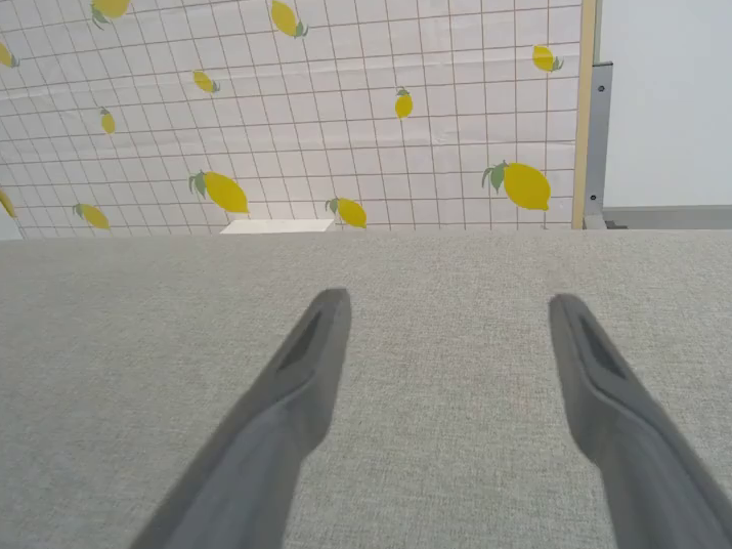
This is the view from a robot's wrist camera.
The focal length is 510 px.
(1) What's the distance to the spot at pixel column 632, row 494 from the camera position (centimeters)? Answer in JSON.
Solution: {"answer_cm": 6.5}
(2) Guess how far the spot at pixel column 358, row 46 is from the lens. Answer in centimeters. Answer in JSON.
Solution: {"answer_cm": 82.0}
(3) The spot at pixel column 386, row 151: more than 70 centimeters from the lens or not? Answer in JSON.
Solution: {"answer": true}
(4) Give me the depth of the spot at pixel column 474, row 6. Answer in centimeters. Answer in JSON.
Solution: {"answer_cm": 73.5}
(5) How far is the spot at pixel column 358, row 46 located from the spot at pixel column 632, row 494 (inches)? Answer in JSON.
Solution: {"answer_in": 33.7}
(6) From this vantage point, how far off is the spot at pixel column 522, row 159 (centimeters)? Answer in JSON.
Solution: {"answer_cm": 83.2}
